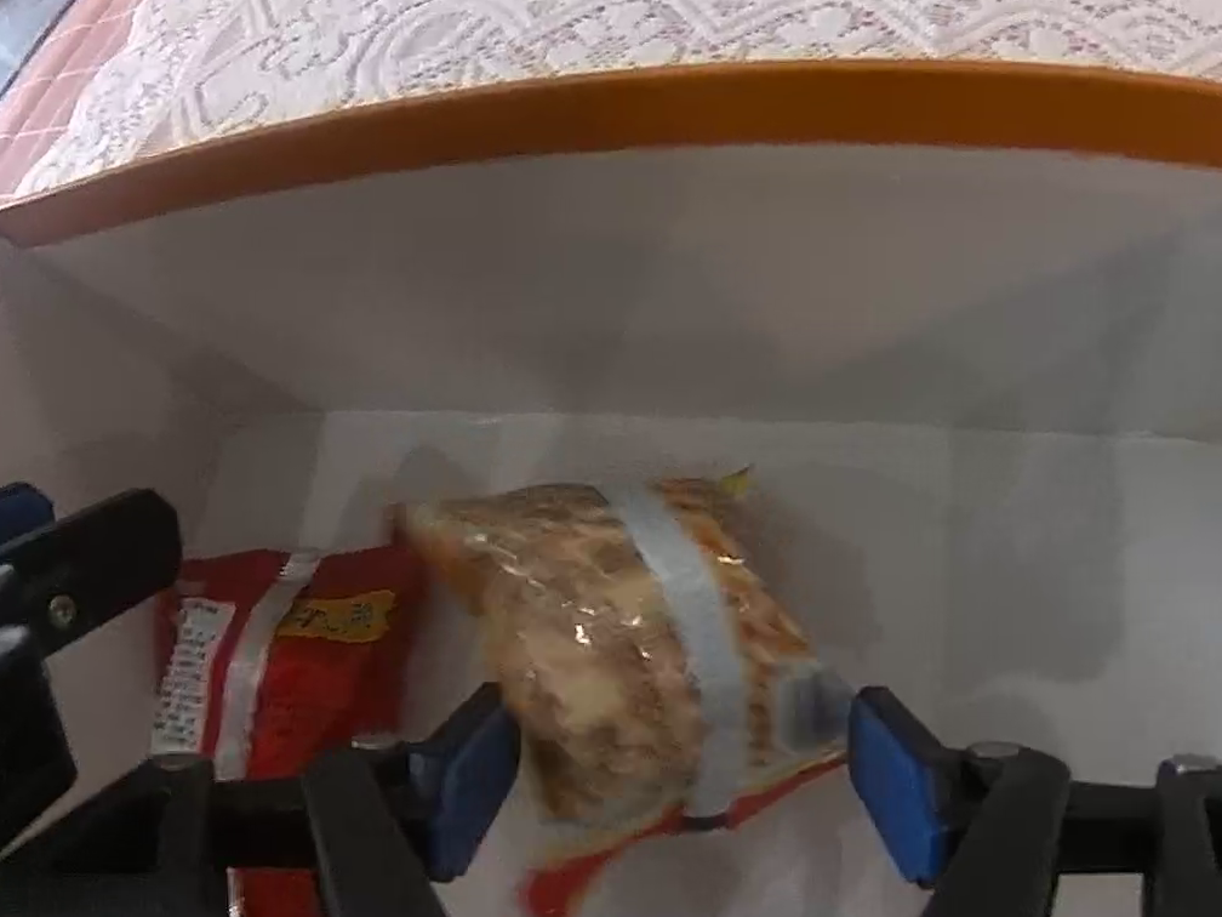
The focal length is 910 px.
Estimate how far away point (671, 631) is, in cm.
12.0
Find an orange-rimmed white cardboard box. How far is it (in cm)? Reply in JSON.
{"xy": [1135, 414], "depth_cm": 18.7}
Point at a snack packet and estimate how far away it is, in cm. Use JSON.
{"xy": [671, 699], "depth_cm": 11.8}
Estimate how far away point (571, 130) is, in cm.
13.4
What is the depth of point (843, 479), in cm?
21.1
